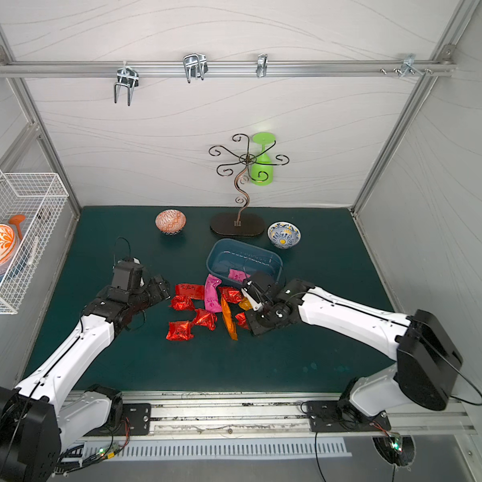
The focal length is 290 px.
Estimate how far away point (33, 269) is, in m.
0.66
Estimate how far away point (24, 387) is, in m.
0.43
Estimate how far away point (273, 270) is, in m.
1.04
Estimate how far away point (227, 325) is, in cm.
87.0
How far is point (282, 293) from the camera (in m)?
0.62
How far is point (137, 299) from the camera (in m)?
0.70
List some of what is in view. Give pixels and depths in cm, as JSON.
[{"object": "blue yellow patterned small bowl", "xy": [286, 235], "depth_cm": 113.5}, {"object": "copper mug tree stand", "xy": [237, 224], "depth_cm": 117.1}, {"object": "white vent strip", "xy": [105, 449], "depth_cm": 69.4}, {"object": "orange spoon in basket", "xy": [18, 219], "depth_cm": 76.0}, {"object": "orange and blue patterned bowl", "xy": [170, 221], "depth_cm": 117.7}]
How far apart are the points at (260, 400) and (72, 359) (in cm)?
52.8
